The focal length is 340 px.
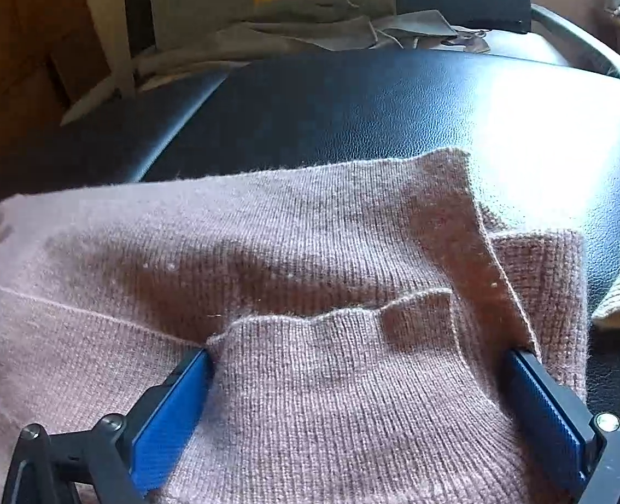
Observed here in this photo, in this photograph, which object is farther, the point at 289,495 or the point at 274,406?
the point at 274,406

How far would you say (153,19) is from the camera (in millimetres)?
823

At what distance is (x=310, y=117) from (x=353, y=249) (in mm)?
176

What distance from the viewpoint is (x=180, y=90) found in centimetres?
38.2

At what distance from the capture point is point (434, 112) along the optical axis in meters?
0.253

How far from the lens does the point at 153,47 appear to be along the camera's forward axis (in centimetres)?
83.1

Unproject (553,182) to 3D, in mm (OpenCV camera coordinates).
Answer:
(161, -48, 181)

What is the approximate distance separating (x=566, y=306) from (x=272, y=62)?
41.6 cm

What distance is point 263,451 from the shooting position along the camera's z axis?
0.284 ft

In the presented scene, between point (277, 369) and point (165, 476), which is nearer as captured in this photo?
point (165, 476)

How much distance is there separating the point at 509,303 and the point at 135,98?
1.687 ft

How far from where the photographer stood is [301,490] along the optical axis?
0.075 m

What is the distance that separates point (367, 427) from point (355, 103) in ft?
0.869

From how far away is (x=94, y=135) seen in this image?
36.2cm

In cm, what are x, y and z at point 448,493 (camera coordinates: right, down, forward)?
(3.2, 6.2, 6.4)

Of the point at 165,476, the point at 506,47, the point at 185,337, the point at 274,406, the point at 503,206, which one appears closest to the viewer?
the point at 165,476

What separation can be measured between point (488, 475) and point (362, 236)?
10.3cm

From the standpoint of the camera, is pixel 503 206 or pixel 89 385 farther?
pixel 503 206

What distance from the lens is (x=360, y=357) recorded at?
10.7cm

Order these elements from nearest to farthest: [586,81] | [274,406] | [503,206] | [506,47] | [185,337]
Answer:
[274,406] < [185,337] < [503,206] < [586,81] < [506,47]

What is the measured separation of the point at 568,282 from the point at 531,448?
0.213ft

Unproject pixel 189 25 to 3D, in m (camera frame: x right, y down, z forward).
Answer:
(-0.390, -0.674, 0.814)

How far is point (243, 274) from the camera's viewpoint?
0.138 meters
